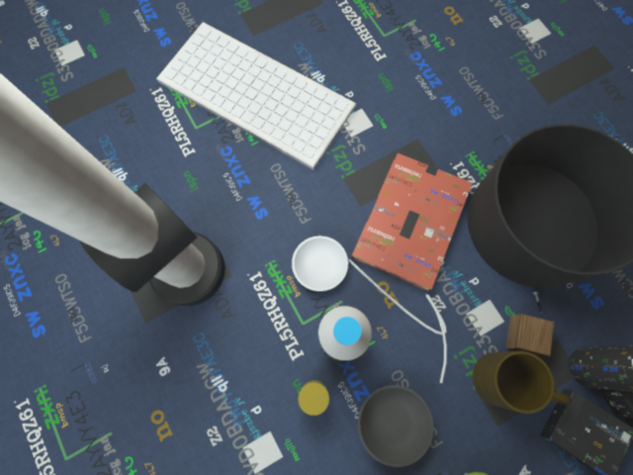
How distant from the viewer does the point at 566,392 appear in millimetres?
577

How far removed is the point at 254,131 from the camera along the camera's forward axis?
2.234ft

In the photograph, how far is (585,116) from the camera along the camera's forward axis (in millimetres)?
699

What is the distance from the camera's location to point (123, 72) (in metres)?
0.727

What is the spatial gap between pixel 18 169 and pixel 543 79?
2.473 feet

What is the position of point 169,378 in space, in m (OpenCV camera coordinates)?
(-0.202, 0.193, 0.597)

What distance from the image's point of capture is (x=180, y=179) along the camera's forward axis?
675 mm

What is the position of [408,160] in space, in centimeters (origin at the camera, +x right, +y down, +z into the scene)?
(14.1, -11.7, 66.1)

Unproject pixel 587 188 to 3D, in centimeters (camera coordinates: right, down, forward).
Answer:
(40.4, -7.3, 64.9)

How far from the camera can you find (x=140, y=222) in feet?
1.274

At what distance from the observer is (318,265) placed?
2.077 feet

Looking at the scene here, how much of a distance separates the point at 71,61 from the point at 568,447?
0.938 metres

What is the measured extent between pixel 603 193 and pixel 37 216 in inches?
27.06

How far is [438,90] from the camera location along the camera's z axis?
714mm

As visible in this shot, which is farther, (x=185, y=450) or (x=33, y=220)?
(x=33, y=220)

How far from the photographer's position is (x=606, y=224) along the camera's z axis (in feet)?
2.052

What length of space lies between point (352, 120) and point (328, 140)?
2.33 inches

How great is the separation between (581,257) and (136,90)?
2.424ft

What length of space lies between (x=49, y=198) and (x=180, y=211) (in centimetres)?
38.6
